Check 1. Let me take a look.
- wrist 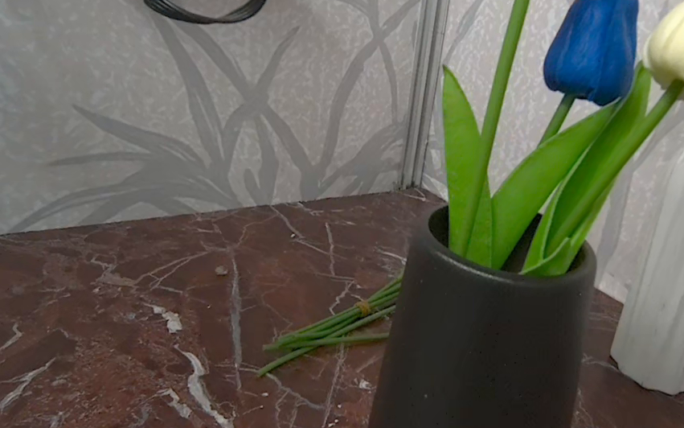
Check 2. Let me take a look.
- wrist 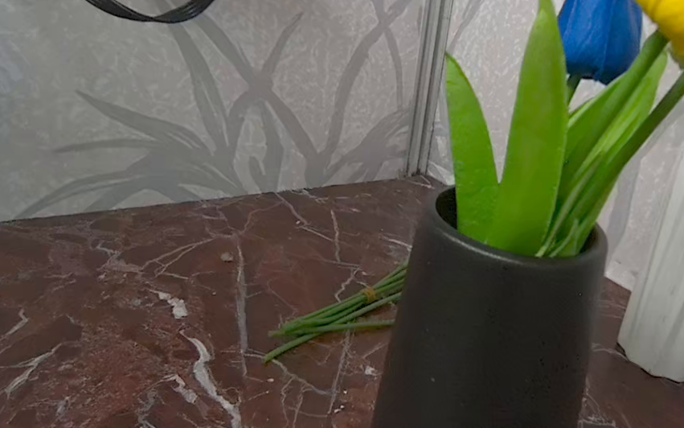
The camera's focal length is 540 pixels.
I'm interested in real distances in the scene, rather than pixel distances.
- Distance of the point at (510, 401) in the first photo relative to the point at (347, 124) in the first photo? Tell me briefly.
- Just about 747 millimeters.
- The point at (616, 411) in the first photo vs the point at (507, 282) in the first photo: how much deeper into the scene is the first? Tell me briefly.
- Depth difference is 267 millimeters.
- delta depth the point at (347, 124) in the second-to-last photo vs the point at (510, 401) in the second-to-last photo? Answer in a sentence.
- The point at (347, 124) in the second-to-last photo is farther by 718 millimeters.
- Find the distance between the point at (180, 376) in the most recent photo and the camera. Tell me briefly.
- It's about 438 millimeters away.
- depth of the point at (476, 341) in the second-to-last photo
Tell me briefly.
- I'd estimate 182 millimeters.
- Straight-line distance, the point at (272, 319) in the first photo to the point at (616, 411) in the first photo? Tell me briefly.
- About 321 millimeters apart.
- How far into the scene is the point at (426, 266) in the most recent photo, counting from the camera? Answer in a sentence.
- The point at (426, 266) in the most recent photo sits about 188 millimeters away.
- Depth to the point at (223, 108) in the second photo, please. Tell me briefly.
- Roughly 795 millimeters.
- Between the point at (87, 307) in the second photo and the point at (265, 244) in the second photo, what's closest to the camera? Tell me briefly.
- Looks like the point at (87, 307) in the second photo.
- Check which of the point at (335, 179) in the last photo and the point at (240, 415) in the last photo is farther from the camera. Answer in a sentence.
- My answer is the point at (335, 179) in the last photo.
